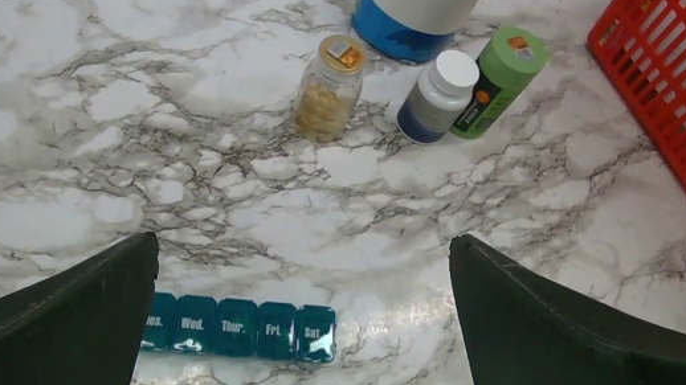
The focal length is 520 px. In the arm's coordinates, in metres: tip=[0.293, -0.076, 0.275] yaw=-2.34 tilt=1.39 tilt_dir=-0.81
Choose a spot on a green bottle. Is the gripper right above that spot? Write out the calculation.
Green bottle: pixel (513, 57)
Where the gripper would land: (238, 383)
Error right in the picture ≈ 0.197 m
Error up in the picture ≈ 0.242 m
Picture right, in the arm's axes = (cos(yaw), sin(yaw)) = (cos(-2.34), sin(-2.34)) = (-0.696, -0.718)
Picture up, in the arm's axes = (-sin(yaw), cos(yaw)) = (0.718, -0.696)
Move = error right × picture right + error up × picture up = 0.197 × (-0.696, -0.718) + 0.242 × (0.718, -0.696) = (0.037, -0.310) m
New position = tip + move = (0.293, -0.076) + (0.037, -0.310) = (0.330, -0.386) m
Distance to move = √(0.037² + (-0.310)²) = 0.312 m
Lined up (within 0.02 m)? 0.312 ≥ 0.02, so no
